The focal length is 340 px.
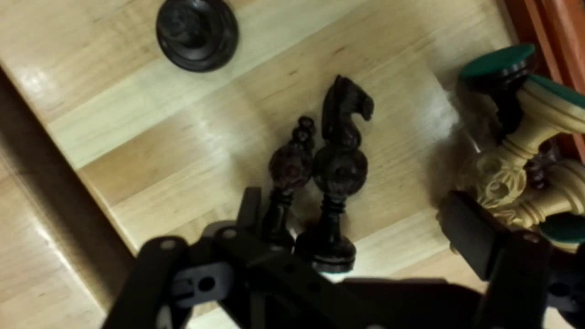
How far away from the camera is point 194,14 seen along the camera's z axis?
0.13 m

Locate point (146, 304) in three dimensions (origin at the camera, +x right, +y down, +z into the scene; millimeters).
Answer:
(-36, 34, 82)

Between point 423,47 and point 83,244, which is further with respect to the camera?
point 83,244

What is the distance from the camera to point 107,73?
16.6 cm

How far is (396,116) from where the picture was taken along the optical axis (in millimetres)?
168

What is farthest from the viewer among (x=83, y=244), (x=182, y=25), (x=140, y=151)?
(x=83, y=244)

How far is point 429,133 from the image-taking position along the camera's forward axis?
0.555 ft

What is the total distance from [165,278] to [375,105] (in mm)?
123

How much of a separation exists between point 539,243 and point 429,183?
0.07m

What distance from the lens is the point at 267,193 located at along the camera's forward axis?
17.8cm

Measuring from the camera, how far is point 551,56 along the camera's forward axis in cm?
14.6

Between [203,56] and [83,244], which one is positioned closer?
[203,56]

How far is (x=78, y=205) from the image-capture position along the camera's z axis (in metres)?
0.20

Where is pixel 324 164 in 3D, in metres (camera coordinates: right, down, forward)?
(0.014, 0.000, 0.152)

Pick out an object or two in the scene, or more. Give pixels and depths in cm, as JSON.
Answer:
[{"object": "dark pawn", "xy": [196, 36], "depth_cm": 13.9}, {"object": "dark knight", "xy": [340, 169], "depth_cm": 15.1}]

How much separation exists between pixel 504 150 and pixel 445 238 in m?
0.06

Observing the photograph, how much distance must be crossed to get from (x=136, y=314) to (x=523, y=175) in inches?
5.76

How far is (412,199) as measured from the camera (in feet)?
0.58
